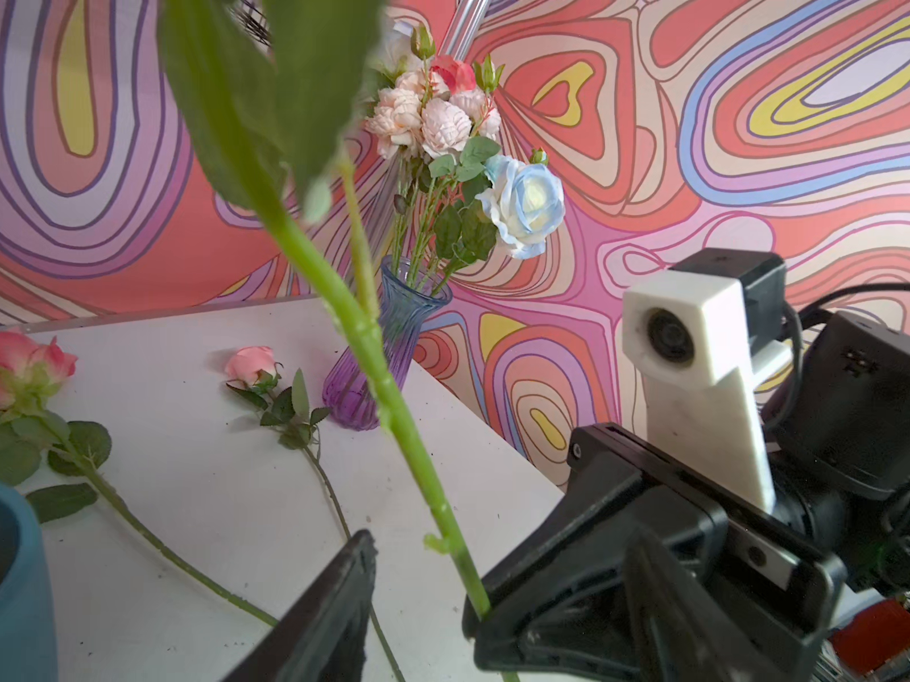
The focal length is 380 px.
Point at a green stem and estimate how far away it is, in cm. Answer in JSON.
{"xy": [79, 458], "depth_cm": 32.9}
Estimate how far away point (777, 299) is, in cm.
12.5
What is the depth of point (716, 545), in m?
0.130
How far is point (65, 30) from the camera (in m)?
0.342
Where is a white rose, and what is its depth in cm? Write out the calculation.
Location: (446, 124)
Edge pixels: (421, 127), (470, 131)
Span in the image = √((470 − 421)² + (131 − 127)²) = 49 px
Actual span ≈ 5.5 cm
Distance from the camera = focal length × actual span ÷ span in the image = 380 × 5.5 ÷ 49 = 42.7 cm
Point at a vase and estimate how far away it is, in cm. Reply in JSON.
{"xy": [409, 306], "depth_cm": 47.4}
